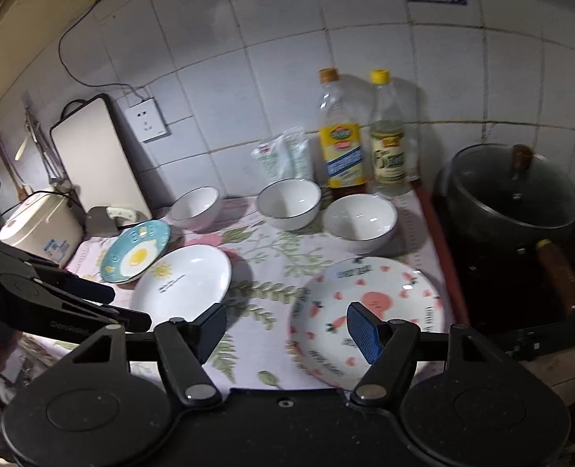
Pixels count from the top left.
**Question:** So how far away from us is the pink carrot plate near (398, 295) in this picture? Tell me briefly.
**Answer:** I'd estimate 14.8 inches.

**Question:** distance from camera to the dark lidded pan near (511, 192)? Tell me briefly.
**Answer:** 13.7 inches or so.

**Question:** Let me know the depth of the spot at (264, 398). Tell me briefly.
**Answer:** 2.2 inches, roughly.

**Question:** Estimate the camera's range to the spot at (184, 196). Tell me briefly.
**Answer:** Looks like 25.1 inches.

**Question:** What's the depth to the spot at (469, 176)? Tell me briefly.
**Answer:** The depth is 16.5 inches.

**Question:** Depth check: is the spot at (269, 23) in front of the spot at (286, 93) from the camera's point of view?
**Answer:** yes

